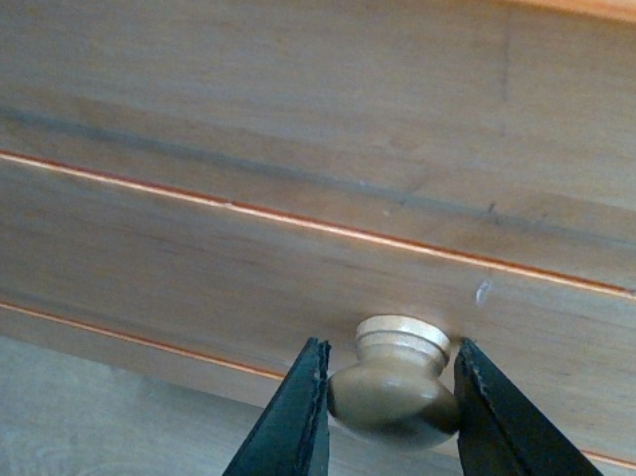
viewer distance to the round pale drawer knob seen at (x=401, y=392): 3.3 inches.
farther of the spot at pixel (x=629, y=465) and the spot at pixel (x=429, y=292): The spot at pixel (x=629, y=465).
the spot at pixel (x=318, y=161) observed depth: 2.8 inches.
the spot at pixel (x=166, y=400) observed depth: 17.0 inches.
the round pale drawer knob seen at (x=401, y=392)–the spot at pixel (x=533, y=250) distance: 1.2 inches.
